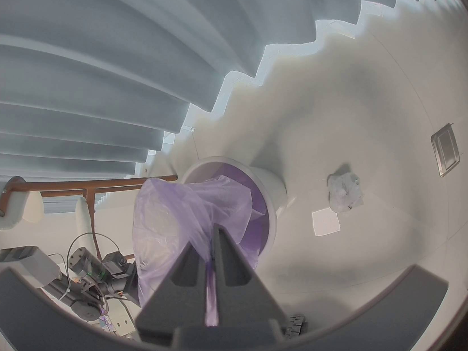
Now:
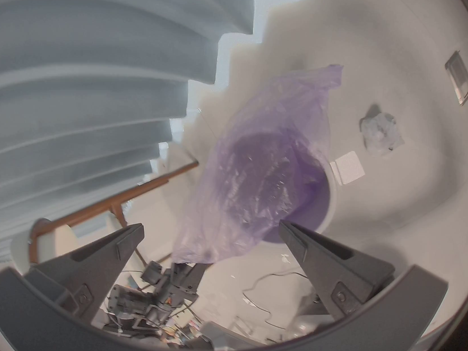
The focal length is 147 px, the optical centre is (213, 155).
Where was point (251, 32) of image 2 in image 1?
[253, 75]
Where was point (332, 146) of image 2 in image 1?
[299, 194]
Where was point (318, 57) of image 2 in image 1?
[306, 111]
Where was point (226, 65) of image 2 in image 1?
[226, 98]
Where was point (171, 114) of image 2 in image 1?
[166, 127]
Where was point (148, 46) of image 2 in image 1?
[161, 64]
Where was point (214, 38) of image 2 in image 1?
[222, 72]
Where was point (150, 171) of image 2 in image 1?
[133, 173]
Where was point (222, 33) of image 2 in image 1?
[230, 69]
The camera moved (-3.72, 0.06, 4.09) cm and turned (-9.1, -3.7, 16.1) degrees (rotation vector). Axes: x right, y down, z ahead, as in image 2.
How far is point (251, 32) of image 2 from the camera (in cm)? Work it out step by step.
In image 1: (253, 75)
Lens distortion: too large to triangulate
Depth ≈ 34.7 cm
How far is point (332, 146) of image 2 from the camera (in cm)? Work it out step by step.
In image 1: (299, 194)
Lens distortion: too large to triangulate
Depth ≈ 32.8 cm
